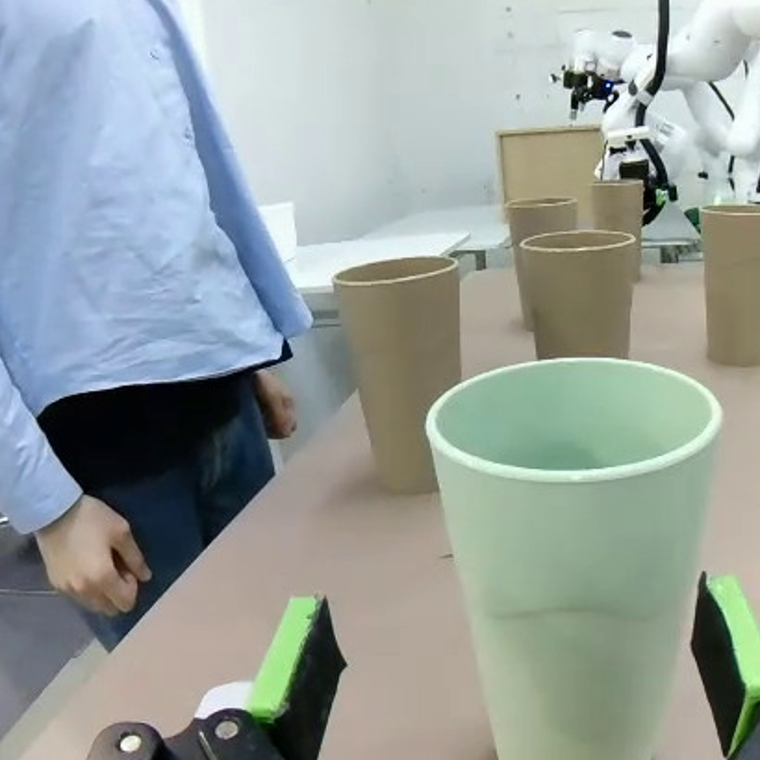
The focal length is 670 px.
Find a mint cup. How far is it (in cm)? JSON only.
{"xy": [575, 575], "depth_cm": 17.0}
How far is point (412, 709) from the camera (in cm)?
29.4
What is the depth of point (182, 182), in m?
0.588
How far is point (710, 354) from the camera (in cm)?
66.9
